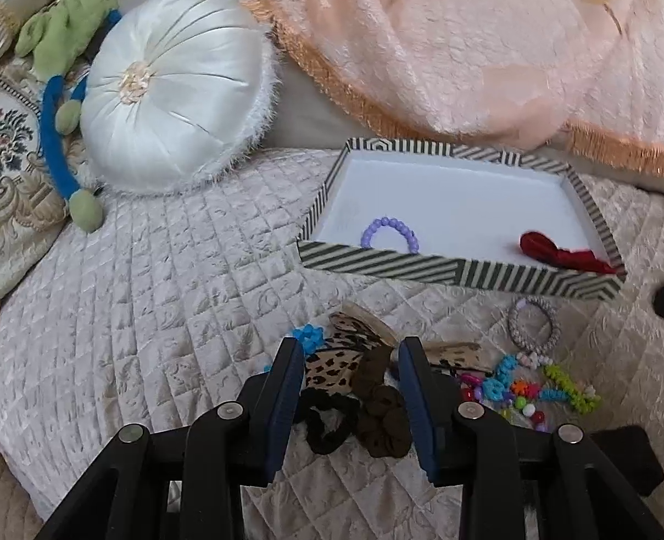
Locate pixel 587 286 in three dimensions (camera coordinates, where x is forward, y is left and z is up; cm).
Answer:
(25.5, -24.3, -1.8)

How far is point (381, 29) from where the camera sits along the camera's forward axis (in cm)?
36.1

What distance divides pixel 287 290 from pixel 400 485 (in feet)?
0.658

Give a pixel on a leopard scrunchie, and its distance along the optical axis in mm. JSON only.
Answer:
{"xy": [332, 365], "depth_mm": 255}

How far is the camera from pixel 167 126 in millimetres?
412

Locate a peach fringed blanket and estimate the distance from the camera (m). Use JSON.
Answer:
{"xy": [490, 28], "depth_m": 0.362}

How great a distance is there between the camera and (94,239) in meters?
0.427

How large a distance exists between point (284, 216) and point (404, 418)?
286 mm

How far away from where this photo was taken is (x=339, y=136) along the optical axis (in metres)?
0.557

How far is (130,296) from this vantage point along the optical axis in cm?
33.0

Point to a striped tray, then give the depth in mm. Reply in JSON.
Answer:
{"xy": [451, 271], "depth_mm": 286}

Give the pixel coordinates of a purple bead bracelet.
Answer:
(389, 232)

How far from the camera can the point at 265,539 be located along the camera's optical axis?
16.7cm

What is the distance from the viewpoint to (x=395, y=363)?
0.766ft

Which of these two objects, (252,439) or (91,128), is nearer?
(252,439)

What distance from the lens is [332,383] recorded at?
0.240 meters

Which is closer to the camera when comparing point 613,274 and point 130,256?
point 613,274

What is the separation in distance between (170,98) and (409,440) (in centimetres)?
49.7

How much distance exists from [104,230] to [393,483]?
0.510m

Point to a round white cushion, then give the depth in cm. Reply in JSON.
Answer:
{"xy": [170, 89], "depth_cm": 39.7}

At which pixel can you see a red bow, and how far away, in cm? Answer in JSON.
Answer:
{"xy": [561, 251], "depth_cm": 28.6}

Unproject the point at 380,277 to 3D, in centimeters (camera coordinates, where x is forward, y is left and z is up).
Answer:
(31.7, -4.6, -0.7)

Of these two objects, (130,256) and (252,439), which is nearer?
(252,439)
